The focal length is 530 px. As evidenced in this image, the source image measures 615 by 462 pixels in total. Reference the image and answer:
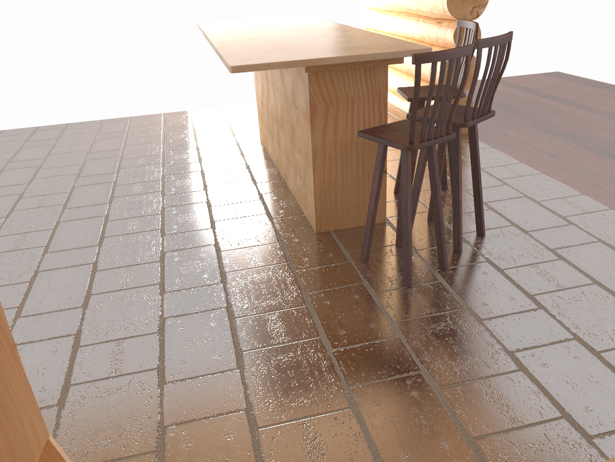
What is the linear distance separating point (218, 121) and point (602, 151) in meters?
4.43

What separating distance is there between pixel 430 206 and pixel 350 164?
688 millimetres

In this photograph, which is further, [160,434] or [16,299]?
[16,299]

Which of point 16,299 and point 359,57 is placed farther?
point 16,299

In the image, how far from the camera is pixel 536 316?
9.24 feet

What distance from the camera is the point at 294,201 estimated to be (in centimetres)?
439

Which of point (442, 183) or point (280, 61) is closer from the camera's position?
point (280, 61)

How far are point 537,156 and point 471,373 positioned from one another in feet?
10.8

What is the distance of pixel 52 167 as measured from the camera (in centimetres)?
554

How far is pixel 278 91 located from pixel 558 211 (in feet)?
7.80

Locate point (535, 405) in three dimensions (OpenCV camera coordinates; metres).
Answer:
(0.97, 0.74, 2.26)

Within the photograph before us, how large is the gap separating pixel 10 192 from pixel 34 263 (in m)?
1.66

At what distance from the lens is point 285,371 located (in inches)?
99.6

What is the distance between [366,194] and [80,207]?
96.0 inches

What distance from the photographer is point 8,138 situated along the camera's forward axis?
6.69 m

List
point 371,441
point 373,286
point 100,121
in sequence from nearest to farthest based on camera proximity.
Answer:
point 371,441, point 373,286, point 100,121

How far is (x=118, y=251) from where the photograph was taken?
3.75 meters

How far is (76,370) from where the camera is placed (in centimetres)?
262

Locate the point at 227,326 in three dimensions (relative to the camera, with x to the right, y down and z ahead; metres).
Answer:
(-0.43, 0.51, 2.88)

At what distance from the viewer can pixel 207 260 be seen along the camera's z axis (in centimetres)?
356

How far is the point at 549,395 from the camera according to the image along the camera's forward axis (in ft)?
7.56

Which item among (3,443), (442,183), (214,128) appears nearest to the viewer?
(3,443)

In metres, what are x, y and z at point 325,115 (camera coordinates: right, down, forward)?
(0.12, -0.75, 3.49)
